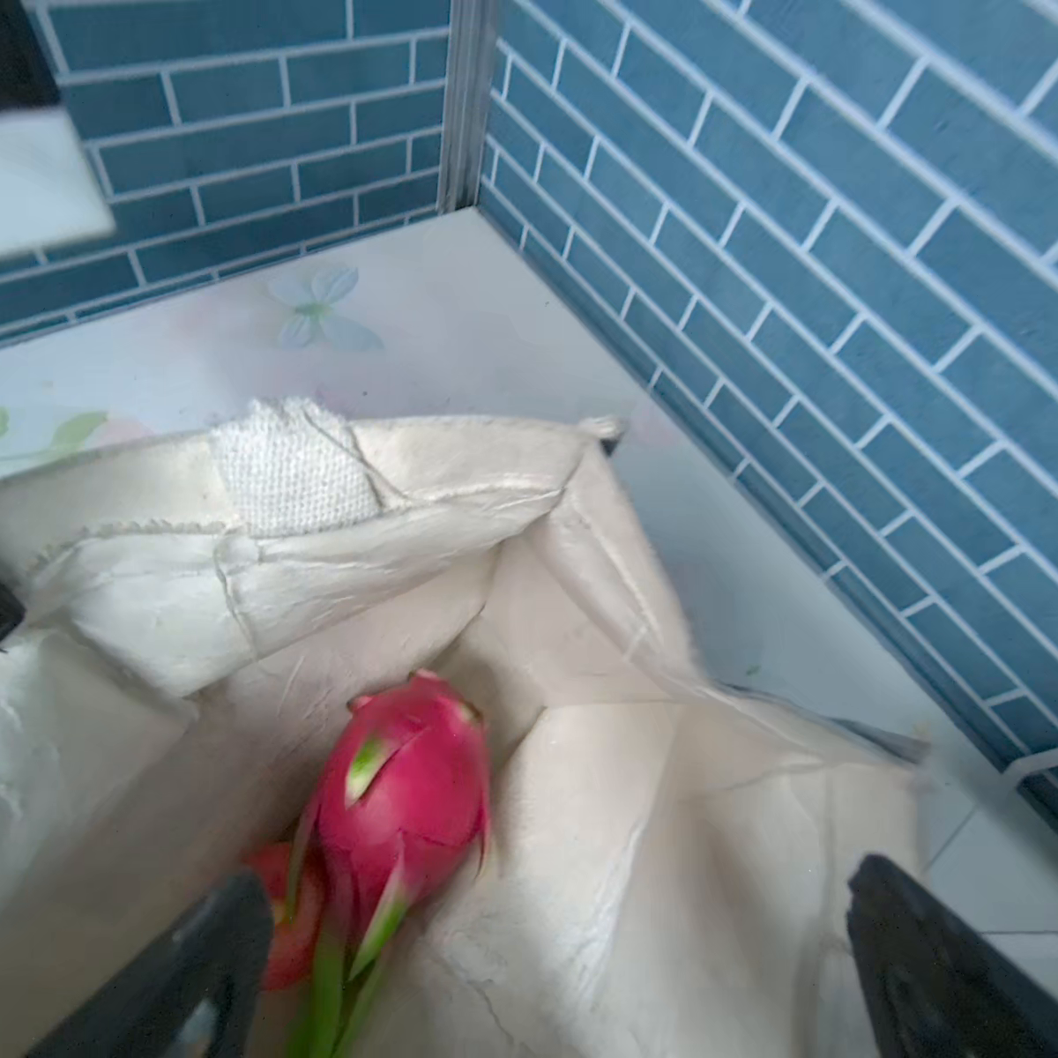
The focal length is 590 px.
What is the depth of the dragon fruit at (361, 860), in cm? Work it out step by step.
Physical span ≈ 7.2 cm
Opposite edges: (297, 832), (433, 891)
Span in the image = sqrt((433 - 297)^2 + (891 - 832)^2) = 148 px
Depth = focal length * physical span / span in the image = 590 * 7.2 / 148 = 28.7 cm
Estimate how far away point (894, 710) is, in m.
0.49
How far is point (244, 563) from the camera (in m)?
0.18
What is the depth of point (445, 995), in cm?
29.3
